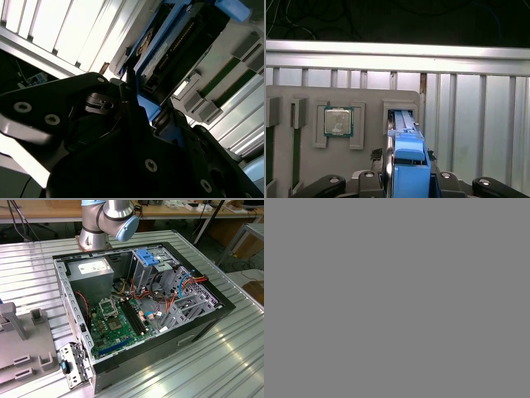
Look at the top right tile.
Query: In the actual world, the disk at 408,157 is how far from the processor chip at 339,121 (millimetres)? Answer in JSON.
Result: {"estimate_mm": 153}
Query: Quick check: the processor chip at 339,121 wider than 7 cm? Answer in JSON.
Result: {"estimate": false}
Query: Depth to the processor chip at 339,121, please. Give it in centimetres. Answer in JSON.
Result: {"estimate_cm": 25.6}
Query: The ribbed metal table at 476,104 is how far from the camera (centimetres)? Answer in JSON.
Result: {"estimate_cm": 27.4}
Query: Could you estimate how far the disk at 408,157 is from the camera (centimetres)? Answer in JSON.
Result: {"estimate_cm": 12.0}
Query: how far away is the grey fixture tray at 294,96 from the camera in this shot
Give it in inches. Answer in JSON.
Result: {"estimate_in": 10.4}
